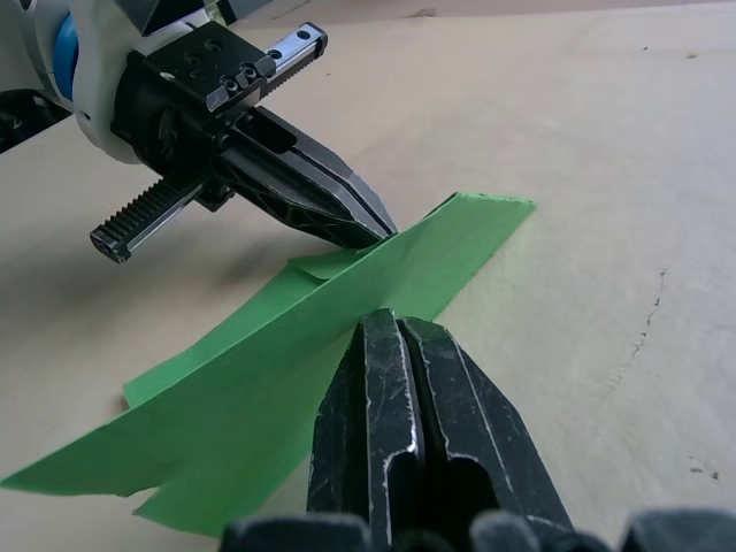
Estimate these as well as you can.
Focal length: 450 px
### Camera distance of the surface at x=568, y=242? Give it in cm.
14.8 cm from the camera.

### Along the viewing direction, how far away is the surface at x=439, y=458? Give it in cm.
Estimated at 5.9 cm.

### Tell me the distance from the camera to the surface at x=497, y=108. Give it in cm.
22.2 cm, roughly.

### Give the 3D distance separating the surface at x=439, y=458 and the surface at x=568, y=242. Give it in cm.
About 11.1 cm, straight-line.

